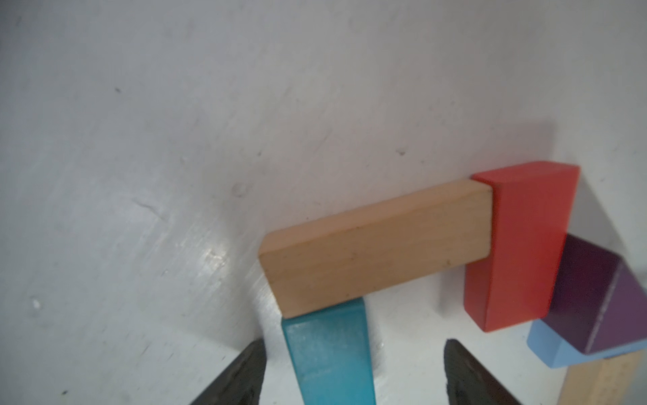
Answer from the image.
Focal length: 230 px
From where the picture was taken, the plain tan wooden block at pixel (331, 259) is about 7.3 centimetres away.
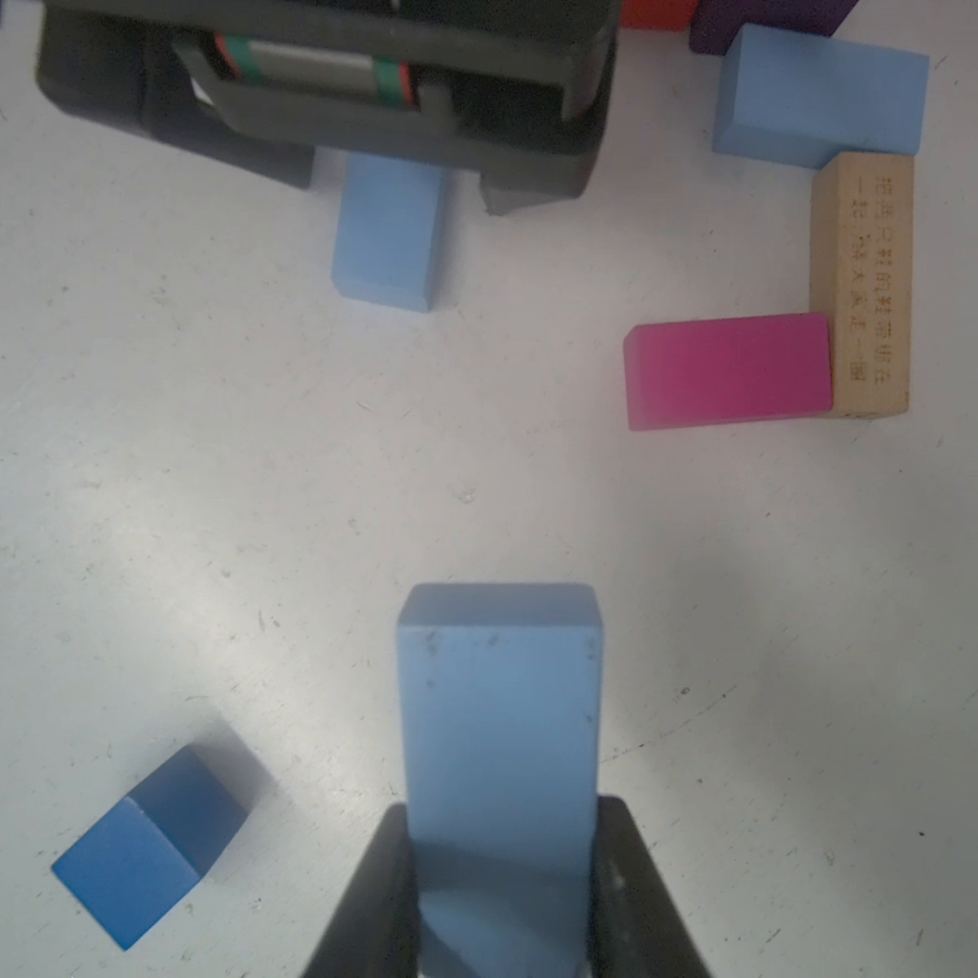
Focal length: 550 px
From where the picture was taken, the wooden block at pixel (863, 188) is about 16.3 centimetres away.
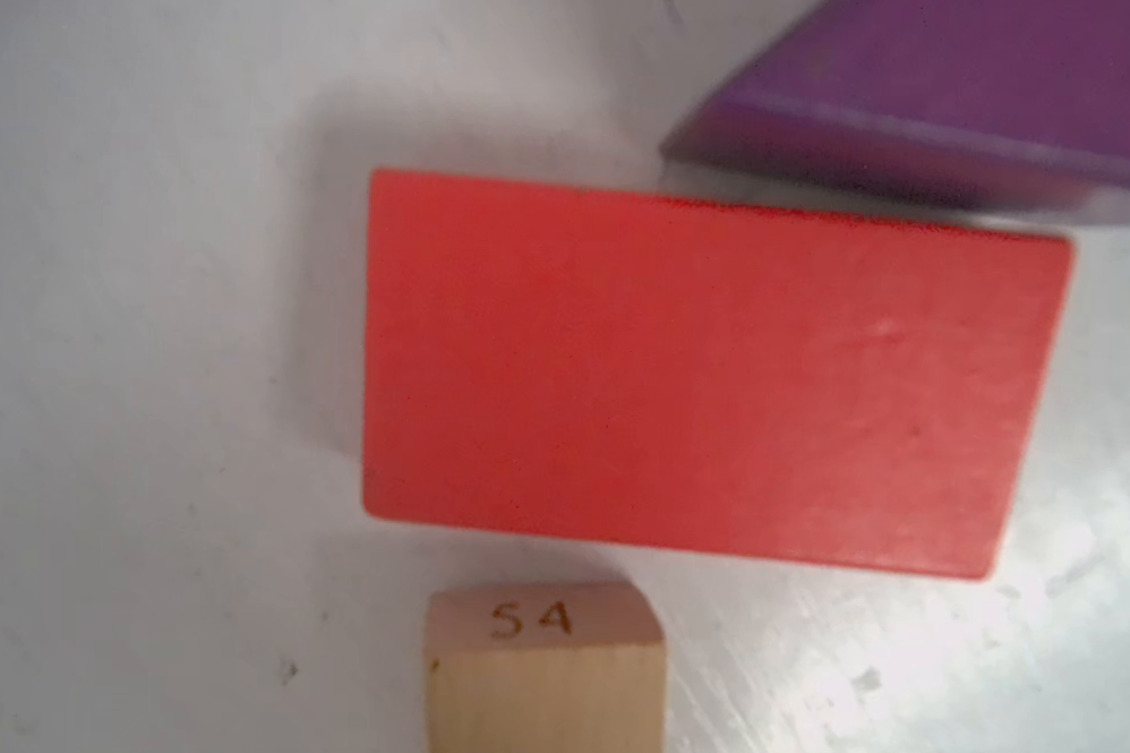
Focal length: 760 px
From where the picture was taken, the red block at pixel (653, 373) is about 6.6 centimetres away.
